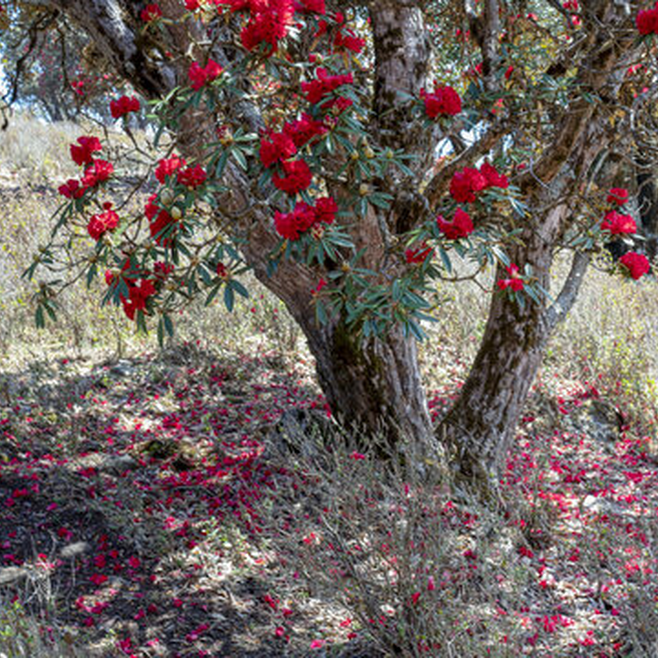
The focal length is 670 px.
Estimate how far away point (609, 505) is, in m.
3.773
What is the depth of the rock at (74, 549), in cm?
298.0
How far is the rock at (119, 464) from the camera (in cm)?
370.6
